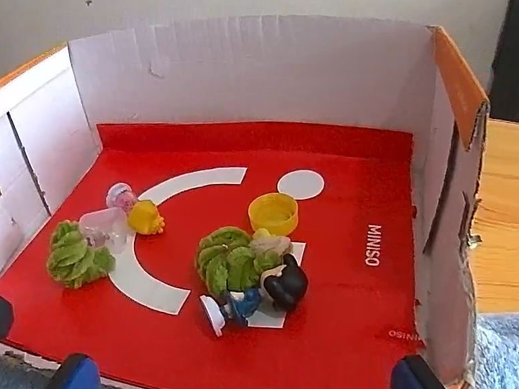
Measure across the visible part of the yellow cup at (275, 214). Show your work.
Actual size ≈ 3.0 cm
Endpoints: (248, 214), (298, 214)
Size in the image = 298 - 248 = 50 px
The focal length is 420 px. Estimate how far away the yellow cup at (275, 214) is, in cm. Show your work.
Distance from the camera = focal length * actual size / size in the image = 420 * 3.0 / 50 = 25.2 cm
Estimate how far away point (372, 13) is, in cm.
103.6
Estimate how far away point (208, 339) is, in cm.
20.1
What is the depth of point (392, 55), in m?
0.235
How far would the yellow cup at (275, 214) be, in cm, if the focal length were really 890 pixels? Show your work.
Distance from the camera = focal length * actual size / size in the image = 890 * 3.0 / 50 = 53.4 cm
